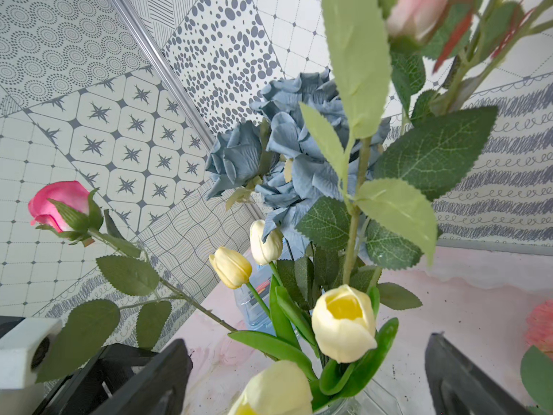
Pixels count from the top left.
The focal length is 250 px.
Operator: How far left or right should I steer the arm to line up with the vase?
Robot: right by 90 millimeters
Operator: How far do the fingertips need to slide left or right to match up with the deeper pink rose at pixel (69, 193)?
Robot: left by 241 millimeters
Operator: Q: lateral offset of the bloom at pixel (271, 409) from the end effector's fingertips.
Robot: left by 15 millimeters
Operator: Quick check: fingertips to the vase, along the approach axis, how far?
Robot: 125 millimeters
Operator: How far must the jaws travel forward to reach the level of the deeper pink rose at pixel (69, 193)?
Robot: 167 millimeters
